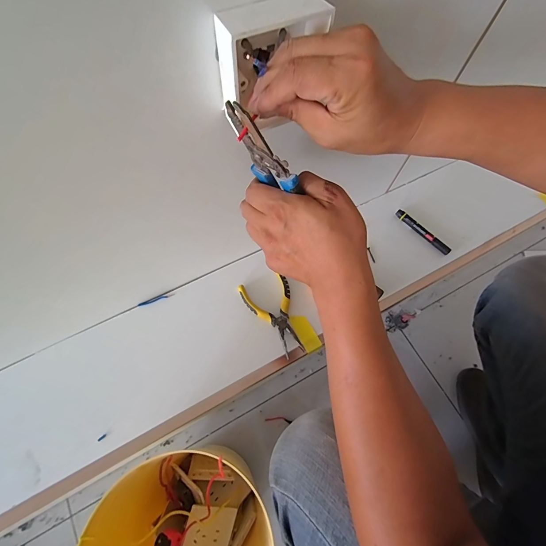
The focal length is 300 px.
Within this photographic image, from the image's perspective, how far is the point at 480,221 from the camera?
2.071ft

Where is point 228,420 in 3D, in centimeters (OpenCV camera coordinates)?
(-9.9, 33.1, 66.9)

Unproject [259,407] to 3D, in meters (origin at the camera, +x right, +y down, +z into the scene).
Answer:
(-0.030, 0.308, 0.681)

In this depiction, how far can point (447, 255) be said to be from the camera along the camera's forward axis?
603 millimetres

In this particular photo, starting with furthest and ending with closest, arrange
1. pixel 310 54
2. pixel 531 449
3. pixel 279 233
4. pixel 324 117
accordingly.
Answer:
pixel 531 449 → pixel 279 233 → pixel 324 117 → pixel 310 54

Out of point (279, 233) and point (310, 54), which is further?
point (279, 233)

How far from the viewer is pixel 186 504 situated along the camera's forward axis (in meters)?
0.515

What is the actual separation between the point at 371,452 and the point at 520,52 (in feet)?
3.986

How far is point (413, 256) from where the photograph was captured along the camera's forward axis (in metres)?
0.614

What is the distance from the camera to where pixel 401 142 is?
0.245 metres

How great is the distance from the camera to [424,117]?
0.236 meters

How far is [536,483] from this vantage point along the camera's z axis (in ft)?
1.273

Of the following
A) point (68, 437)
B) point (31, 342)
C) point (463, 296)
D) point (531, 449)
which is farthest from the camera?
point (463, 296)

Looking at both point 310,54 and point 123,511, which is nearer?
point 310,54

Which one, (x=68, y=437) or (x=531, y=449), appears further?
(x=68, y=437)

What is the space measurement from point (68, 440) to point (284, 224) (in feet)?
1.600

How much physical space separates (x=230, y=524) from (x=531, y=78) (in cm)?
144.1

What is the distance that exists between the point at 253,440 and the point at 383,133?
64.6cm

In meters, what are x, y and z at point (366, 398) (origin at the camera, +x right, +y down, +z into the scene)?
(0.075, 0.101, 0.240)

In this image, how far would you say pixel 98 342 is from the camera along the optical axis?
0.520 meters

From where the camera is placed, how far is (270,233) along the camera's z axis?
28.7 centimetres

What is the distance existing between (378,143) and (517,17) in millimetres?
1004

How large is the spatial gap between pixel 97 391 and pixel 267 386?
0.351m
